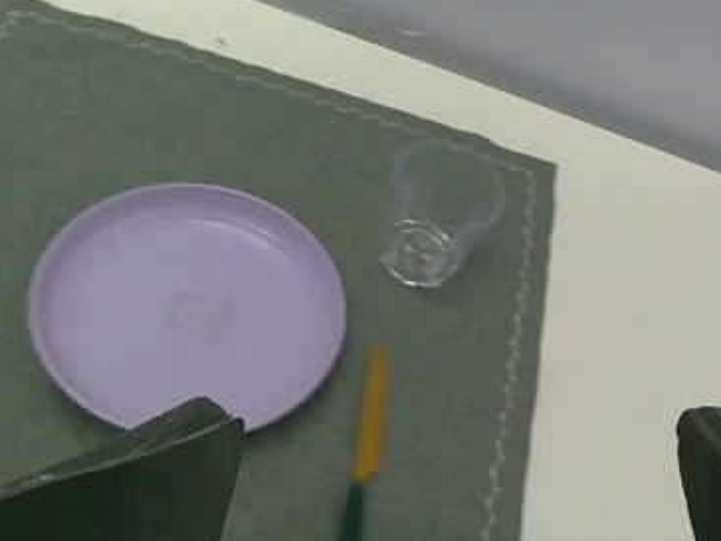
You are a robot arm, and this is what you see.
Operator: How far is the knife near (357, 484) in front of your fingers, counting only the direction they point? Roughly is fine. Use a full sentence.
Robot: The gripper's remaining advance to be level with the knife near (357, 484) is 17 centimeters.
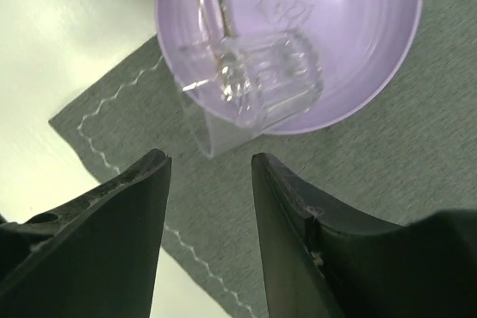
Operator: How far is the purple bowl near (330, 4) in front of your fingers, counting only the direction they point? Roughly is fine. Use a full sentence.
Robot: The gripper's remaining advance to be level with the purple bowl near (330, 4) is 17 centimeters.
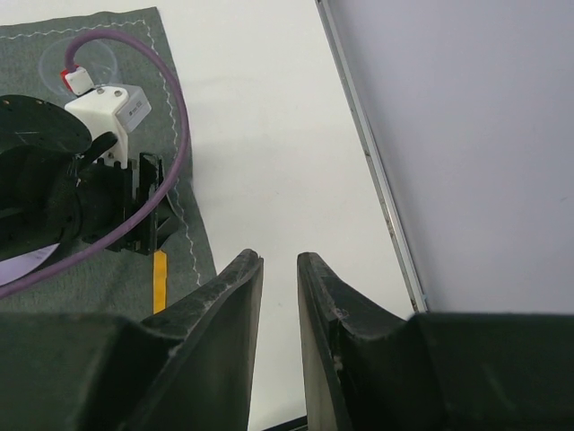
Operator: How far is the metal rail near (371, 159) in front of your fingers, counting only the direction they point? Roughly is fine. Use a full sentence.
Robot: The gripper's remaining advance to be level with the metal rail near (371, 159) is 33 centimeters.
